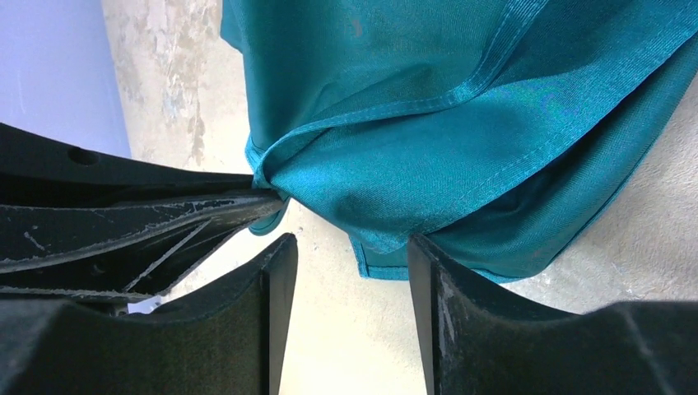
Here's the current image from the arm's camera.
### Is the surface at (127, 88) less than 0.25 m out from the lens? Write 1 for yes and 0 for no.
0

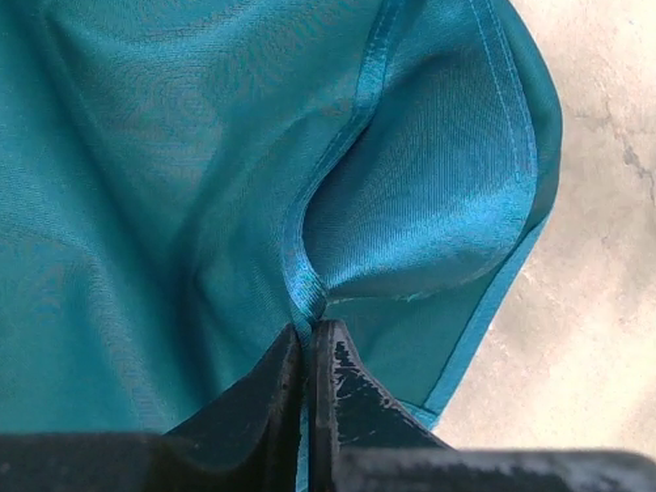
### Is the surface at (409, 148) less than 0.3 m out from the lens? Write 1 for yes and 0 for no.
1

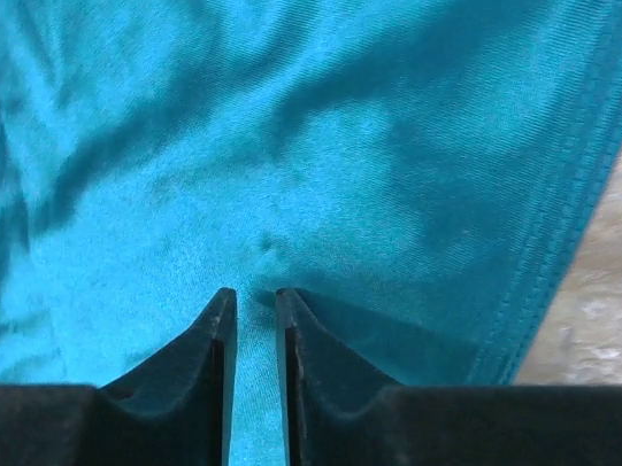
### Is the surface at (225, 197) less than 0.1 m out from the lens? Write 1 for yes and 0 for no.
0

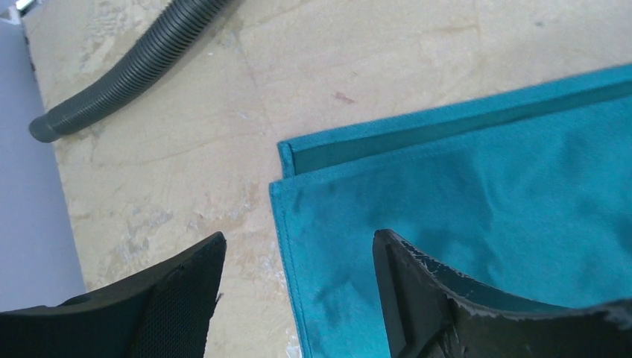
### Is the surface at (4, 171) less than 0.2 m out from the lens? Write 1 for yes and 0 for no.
0

